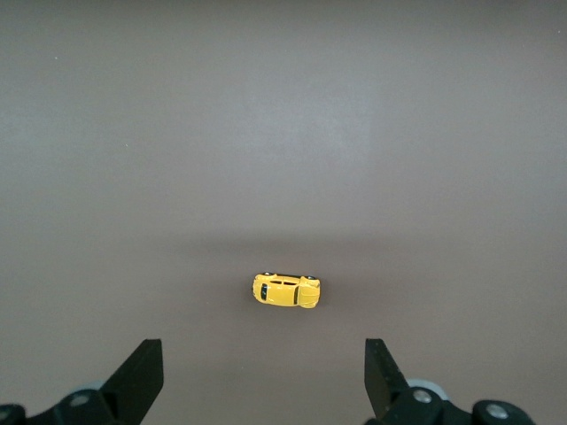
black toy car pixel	no black toy car visible
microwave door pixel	no microwave door visible
